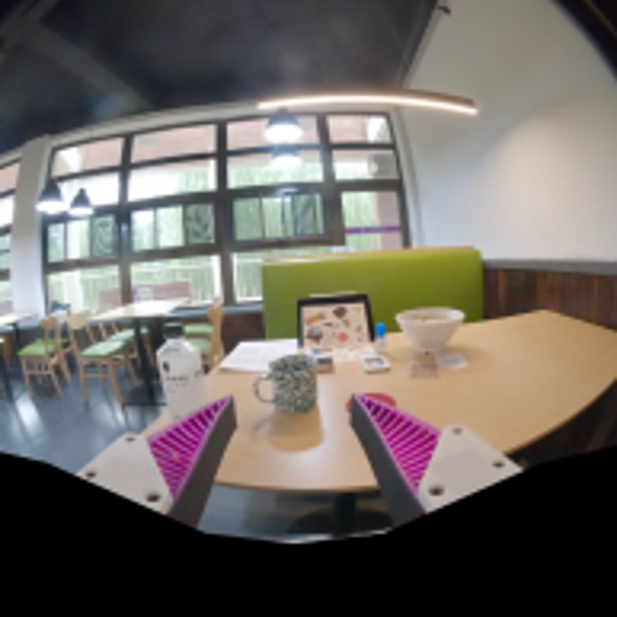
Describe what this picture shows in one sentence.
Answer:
A gripper with two purple-ribbed fingers faces a wooden table holding a speckled mug, a bottle, a white bowl and a few other items, in a room with large windows and a green bench seat.
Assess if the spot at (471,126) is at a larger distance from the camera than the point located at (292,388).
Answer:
yes
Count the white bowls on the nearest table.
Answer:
There is one white bowl on the nearest table.
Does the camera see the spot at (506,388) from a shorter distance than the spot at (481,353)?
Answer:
yes
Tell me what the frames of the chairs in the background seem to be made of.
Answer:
Light-coloured wood.
